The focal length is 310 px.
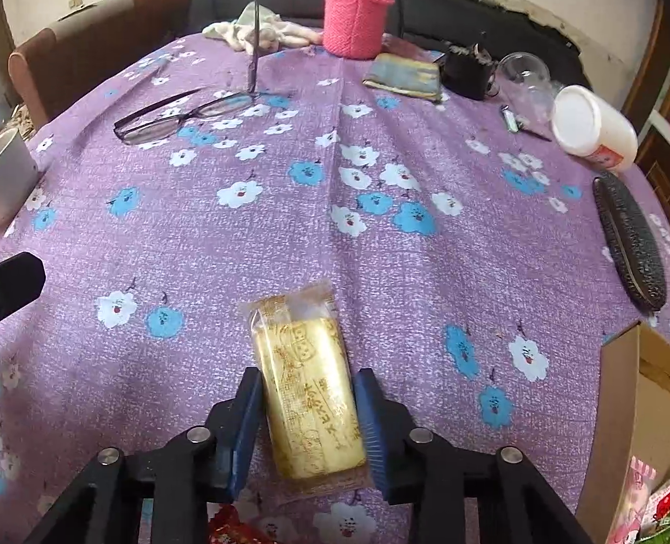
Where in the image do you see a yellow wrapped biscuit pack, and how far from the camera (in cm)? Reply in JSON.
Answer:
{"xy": [306, 391], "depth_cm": 11.4}

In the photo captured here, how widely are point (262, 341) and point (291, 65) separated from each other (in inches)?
12.80

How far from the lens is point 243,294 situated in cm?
14.2

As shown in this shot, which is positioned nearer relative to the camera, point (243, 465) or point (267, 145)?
point (243, 465)

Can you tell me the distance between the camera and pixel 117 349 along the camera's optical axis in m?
0.121

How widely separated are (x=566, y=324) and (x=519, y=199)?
101mm

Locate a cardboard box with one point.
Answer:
(647,416)

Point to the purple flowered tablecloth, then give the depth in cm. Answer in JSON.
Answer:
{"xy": [361, 260], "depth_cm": 15.5}

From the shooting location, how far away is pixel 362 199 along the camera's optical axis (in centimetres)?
17.6

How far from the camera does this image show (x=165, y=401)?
0.112 meters

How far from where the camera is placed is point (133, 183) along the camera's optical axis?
7.21 inches

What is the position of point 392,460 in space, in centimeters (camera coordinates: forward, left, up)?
(6.8, -1.6, -4.8)

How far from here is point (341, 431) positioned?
10.7cm

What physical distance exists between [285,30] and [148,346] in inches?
17.42

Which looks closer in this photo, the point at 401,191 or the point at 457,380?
the point at 457,380

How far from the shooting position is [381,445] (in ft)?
0.243

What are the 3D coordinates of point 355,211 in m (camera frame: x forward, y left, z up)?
(0.171, -0.012, 0.034)

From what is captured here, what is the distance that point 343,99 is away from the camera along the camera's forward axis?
0.806 ft

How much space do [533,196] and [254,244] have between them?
0.704ft

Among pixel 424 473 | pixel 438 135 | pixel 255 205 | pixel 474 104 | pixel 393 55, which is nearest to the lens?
pixel 424 473
